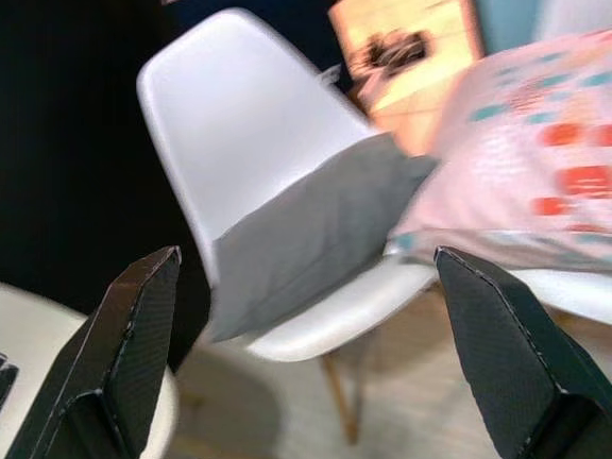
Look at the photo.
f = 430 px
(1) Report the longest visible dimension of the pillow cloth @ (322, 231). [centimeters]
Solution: 38.3 cm or so.
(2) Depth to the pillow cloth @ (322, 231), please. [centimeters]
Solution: Depth: 62.4 cm.
